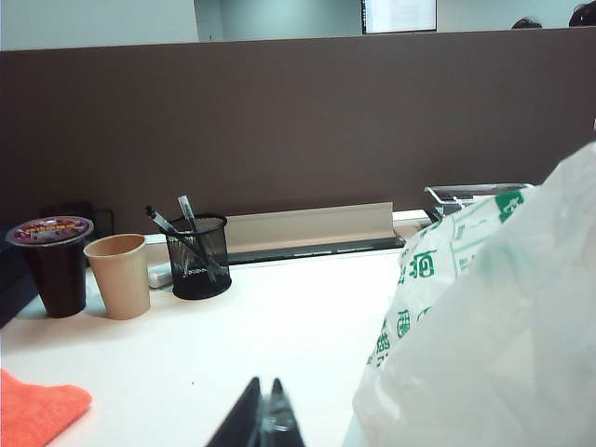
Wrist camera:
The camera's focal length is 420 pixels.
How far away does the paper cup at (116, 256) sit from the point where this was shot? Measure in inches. Close to 19.8 inches.
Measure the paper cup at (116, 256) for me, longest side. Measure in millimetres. I make the paper cup at (116, 256) about 108 millimetres.
